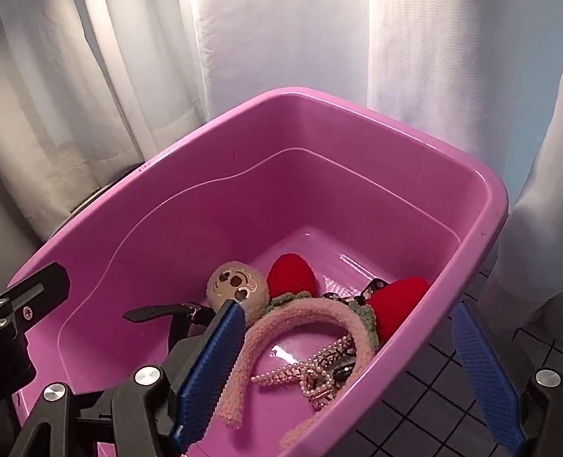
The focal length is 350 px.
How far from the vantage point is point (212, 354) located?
3.58 inches

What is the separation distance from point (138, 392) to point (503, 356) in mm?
93

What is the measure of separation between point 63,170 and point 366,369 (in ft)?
2.01

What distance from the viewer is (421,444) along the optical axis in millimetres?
251

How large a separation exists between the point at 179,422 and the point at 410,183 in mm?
237

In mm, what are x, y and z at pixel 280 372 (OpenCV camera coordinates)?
(-5, 132, 302)

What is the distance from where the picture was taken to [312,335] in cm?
33.9

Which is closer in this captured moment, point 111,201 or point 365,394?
point 365,394

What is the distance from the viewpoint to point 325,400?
283 millimetres

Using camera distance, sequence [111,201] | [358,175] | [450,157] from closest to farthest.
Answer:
[450,157]
[111,201]
[358,175]

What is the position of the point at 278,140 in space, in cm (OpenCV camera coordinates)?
(-0.4, -8.7, 34.0)

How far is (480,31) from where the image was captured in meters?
0.15

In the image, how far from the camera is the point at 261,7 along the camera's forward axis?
284mm

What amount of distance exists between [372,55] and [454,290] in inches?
8.00

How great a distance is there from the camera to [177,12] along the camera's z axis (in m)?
0.47

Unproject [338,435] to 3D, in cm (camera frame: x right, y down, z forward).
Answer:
(2.0, 8.5, 12.4)

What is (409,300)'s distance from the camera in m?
0.26

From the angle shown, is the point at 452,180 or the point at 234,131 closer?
the point at 452,180

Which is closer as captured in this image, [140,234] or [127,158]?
[140,234]

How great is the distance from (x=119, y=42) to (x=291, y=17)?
11.50 inches

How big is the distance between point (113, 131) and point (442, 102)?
0.50 metres

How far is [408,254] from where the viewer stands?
0.30 meters

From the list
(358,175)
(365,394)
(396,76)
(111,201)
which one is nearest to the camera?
(365,394)
